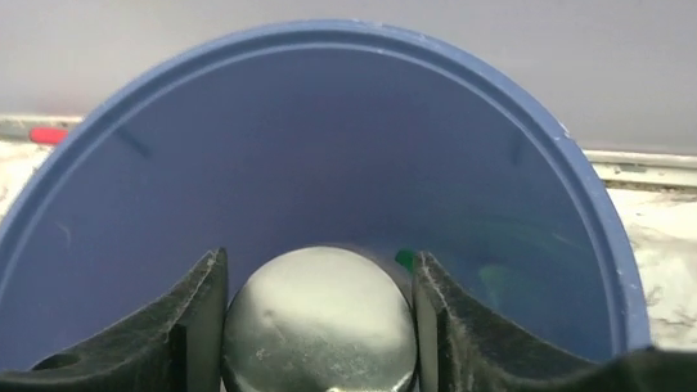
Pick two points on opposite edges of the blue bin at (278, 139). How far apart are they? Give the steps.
Physical size ≈ 22.5 cm
Opposite edges: (18, 200), (603, 186)
Size in the image = √((603 − 18)² + (200 − 186)²) = 585 px
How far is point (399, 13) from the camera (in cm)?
35.6
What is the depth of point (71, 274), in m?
0.220
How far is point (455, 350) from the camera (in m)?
0.079
